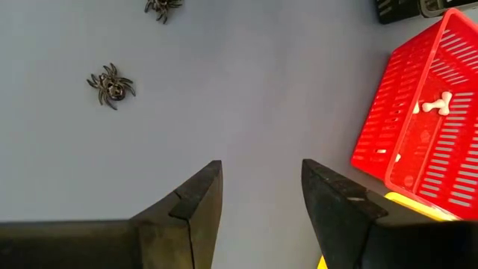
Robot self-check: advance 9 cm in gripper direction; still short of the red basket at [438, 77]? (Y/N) Y
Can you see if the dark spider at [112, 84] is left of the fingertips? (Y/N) Y
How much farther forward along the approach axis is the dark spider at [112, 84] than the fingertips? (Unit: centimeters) around 8.6 cm
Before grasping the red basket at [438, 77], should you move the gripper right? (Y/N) Y
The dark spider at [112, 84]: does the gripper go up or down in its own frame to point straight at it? up
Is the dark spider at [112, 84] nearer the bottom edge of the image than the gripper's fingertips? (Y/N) N
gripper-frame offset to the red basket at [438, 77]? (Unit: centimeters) 20.0 cm to the right; 2.3 cm up; 16.3 cm forward
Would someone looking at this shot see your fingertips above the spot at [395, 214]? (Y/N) Y
